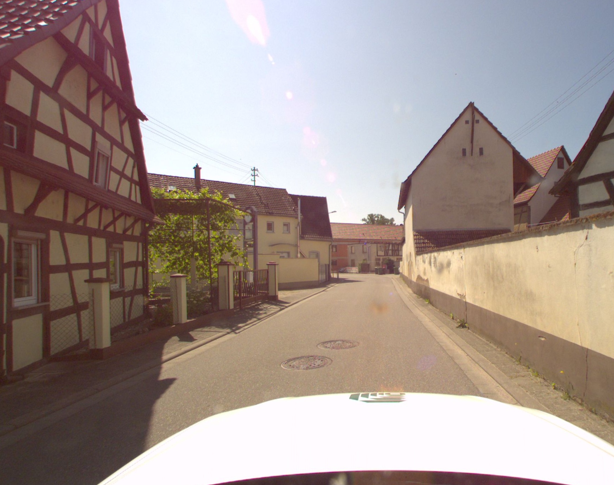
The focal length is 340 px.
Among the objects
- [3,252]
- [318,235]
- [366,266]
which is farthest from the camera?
[366,266]

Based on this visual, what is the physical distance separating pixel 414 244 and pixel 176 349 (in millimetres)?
11880

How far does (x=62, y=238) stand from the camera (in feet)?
23.0

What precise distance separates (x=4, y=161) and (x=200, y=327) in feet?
18.0

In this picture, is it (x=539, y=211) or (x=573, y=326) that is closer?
(x=573, y=326)

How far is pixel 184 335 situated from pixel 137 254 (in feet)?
11.0

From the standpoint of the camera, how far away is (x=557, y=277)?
134 inches

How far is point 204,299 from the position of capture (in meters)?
10.6

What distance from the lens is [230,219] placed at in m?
16.3

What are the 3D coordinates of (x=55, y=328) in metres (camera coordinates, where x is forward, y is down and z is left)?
(6.66, 1.46, 4.11)

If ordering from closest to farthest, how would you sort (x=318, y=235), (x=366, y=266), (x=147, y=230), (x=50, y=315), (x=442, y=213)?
(x=50, y=315), (x=147, y=230), (x=442, y=213), (x=318, y=235), (x=366, y=266)

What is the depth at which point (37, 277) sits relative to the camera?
6343mm

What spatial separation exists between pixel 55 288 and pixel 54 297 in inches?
6.3

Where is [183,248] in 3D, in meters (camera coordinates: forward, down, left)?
(15.92, 0.30, 4.99)

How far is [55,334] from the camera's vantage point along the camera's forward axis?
6.67m

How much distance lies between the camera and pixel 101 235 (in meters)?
8.50

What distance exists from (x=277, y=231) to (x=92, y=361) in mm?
24932

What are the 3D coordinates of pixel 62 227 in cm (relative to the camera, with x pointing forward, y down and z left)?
(702, -23, 416)

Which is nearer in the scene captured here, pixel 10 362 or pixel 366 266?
pixel 10 362

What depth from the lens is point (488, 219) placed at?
15765 millimetres

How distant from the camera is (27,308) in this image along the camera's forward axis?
5914 mm

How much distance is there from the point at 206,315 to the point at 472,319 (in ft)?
24.2

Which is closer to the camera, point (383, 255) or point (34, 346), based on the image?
point (34, 346)
